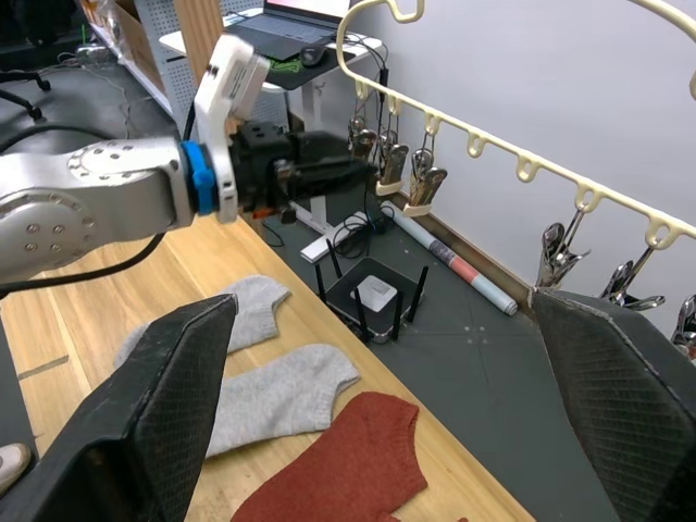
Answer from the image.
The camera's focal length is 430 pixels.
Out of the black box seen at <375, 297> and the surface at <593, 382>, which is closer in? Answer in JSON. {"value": "surface at <593, 382>"}
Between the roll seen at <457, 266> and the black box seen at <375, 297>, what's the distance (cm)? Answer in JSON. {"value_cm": 33.8}
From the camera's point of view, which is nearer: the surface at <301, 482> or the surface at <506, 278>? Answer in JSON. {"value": "surface at <301, 482>"}
